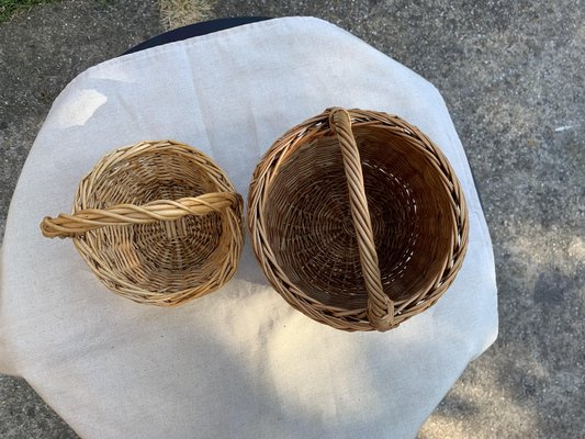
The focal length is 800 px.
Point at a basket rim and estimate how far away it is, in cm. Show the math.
Pixel: (269, 179)
Opposite edges: (254, 177), (462, 260)
Apparent size = √((462 - 254)² + (260 - 177)²) = 224 px
Physical size ≈ 28.1 cm
Depth = focal length · physical size / apparent size = 800 · 28.1 / 224 = 100.4 cm
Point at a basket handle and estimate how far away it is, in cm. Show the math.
Pixel: (362, 222)
Opposite edges: (338, 108), (384, 329)
Apparent size = √((384 - 338)² + (329 - 108)²) = 226 px
Physical size ≈ 26.6 cm
Depth = focal length · physical size / apparent size = 800 · 26.6 / 226 = 94.2 cm
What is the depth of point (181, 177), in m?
1.188
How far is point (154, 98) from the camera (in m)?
1.193
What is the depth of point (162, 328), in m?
1.165
